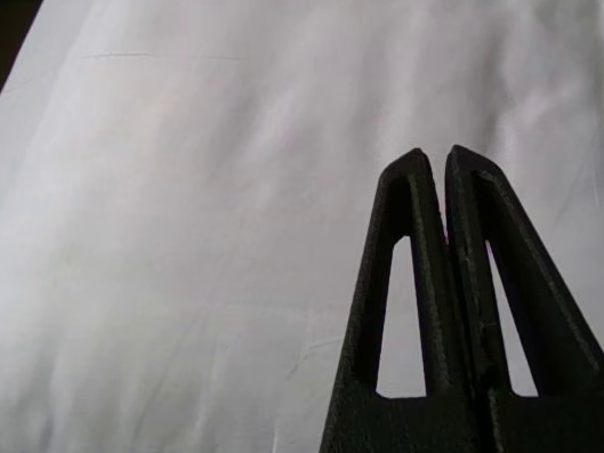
Next, the distance between the spot at pixel [351, 181] and the spot at pixel [351, 234].
a: 6.4 cm b: 3.0 cm
Answer: b: 3.0 cm
Next, the distance between the spot at pixel [493, 187] and the spot at pixel [98, 247].
a: 48.0 cm b: 25.5 cm
Answer: b: 25.5 cm
Next, the distance between the spot at pixel [126, 83] and the spot at pixel [142, 2].
a: 4.1 cm b: 10.2 cm c: 6.5 cm
Answer: c: 6.5 cm
Which is closest to the camera between the spot at pixel [98, 247] and the spot at pixel [126, 83]?
a: the spot at pixel [98, 247] b: the spot at pixel [126, 83]
Answer: a: the spot at pixel [98, 247]
Compute the depth of the spot at pixel [351, 181] in camera coordinates.
a: 36.3 cm b: 140.2 cm c: 71.4 cm
Answer: a: 36.3 cm
camera to the spot at pixel [142, 2] distance pls
a: 5.5 cm b: 21.7 cm c: 43.1 cm d: 10.9 cm
Answer: c: 43.1 cm
So how much further back is the spot at pixel [351, 234] than the spot at pixel [493, 187], then?
a: 23.1 cm b: 10.6 cm
Answer: a: 23.1 cm
In this image, is the spot at pixel [206, 70] over 20 cm away from the camera?
a: No b: Yes
Answer: b: Yes
